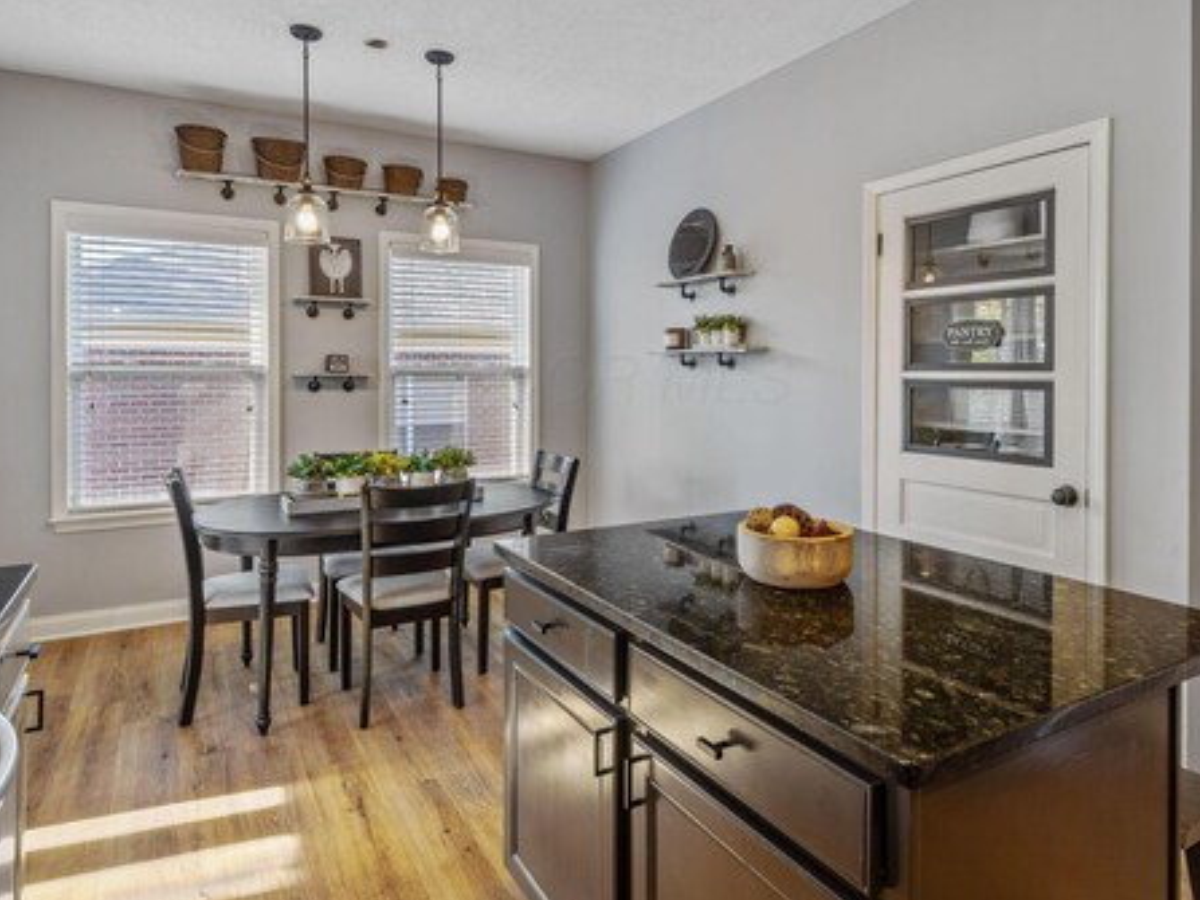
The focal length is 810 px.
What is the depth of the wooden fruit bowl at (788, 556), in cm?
167.2
